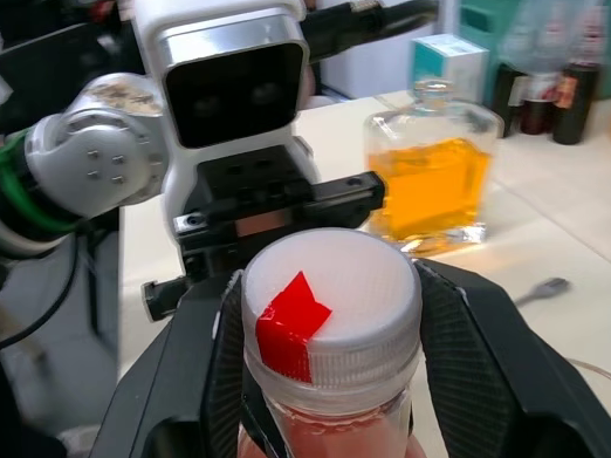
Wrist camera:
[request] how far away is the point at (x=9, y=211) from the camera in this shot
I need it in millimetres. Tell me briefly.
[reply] The camera sees the point at (x=9, y=211) at a depth of 235 millimetres.
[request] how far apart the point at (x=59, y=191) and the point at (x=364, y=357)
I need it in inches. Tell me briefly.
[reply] The point at (x=364, y=357) lies at a distance from the point at (x=59, y=191) of about 8 inches.
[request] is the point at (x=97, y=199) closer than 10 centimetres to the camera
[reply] No
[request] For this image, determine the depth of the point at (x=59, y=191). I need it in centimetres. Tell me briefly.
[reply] Seen from the camera, the point at (x=59, y=191) lies at a depth of 23 centimetres.
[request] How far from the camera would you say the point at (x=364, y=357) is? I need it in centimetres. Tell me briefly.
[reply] Measured from the camera, the point at (x=364, y=357) is 8 centimetres away.
